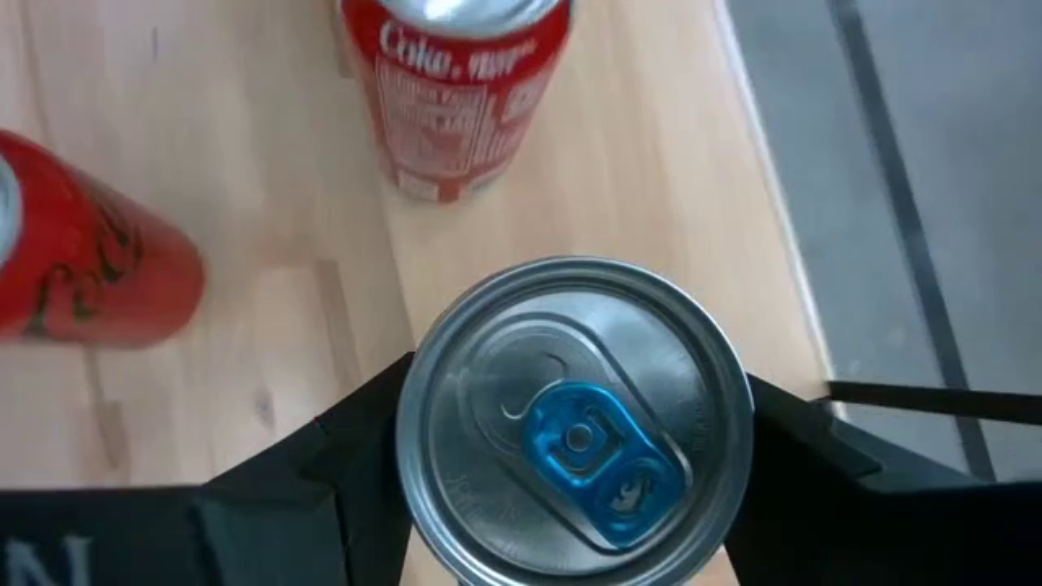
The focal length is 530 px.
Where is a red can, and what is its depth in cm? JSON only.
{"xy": [100, 266], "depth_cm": 17.1}
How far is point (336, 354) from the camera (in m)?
0.27
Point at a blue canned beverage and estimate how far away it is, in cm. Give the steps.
Location: (577, 407)
Edge pixels: (398, 419), (751, 422)
Apparent size = sqrt((751 - 398)^2 + (422 - 419)^2) = 353 px
Real size ≈ 5.2 cm
Depth = focal length * real size / apparent size = 530 * 5.2 / 353 = 7.8 cm
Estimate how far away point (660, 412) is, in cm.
7.7
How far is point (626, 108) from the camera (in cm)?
26.9
